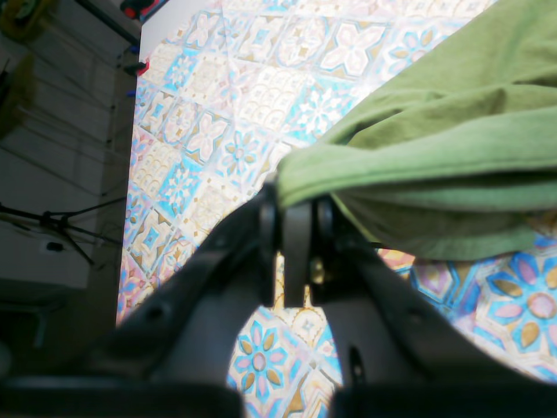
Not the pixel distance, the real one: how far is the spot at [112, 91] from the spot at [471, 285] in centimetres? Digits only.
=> 291.6
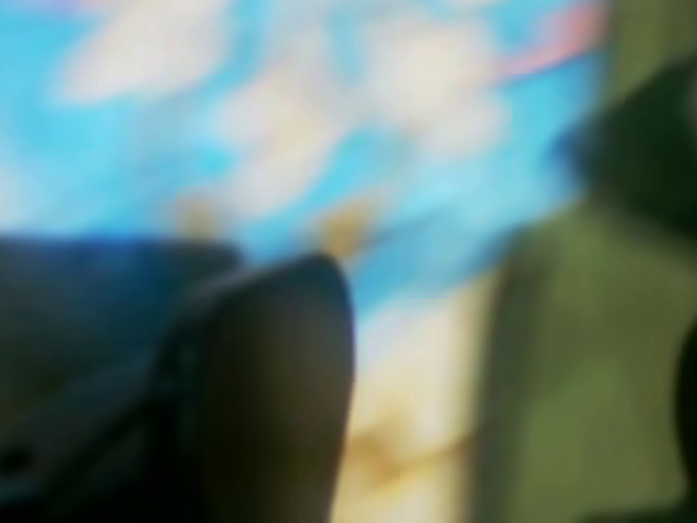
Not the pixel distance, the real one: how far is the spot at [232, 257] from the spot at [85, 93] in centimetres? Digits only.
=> 2.2
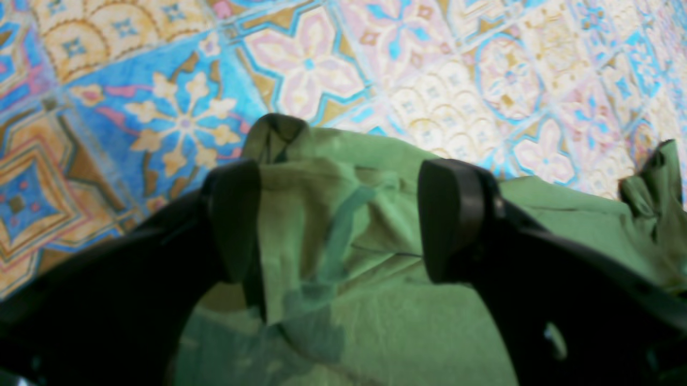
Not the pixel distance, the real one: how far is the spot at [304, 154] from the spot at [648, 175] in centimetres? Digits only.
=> 41.7
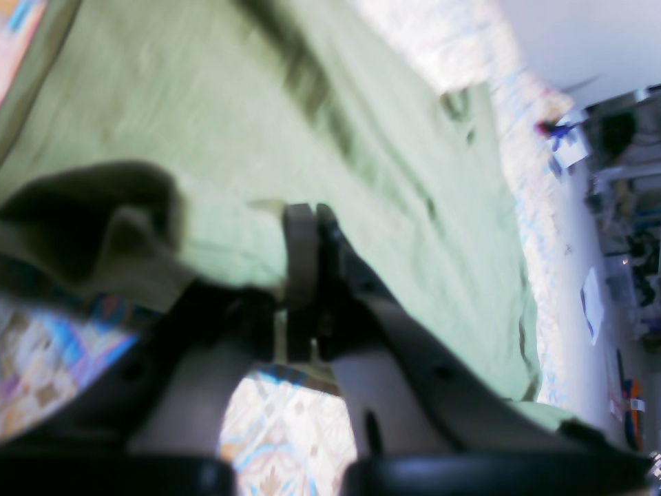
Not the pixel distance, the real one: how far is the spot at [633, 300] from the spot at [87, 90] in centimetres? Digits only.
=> 162.8
